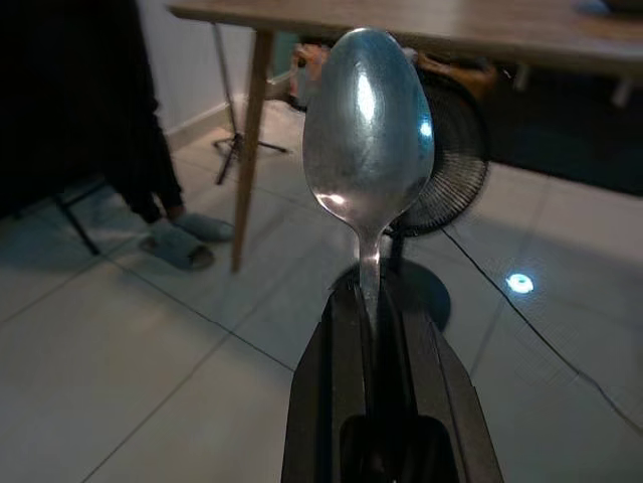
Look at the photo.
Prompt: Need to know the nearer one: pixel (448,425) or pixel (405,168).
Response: Pixel (448,425).

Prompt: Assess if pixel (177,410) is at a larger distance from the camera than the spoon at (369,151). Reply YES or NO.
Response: YES.

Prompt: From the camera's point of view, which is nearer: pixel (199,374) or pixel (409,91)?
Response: Pixel (409,91).

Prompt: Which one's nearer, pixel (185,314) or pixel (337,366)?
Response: Pixel (337,366).

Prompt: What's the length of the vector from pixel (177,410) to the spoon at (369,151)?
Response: Approximately 929 mm.

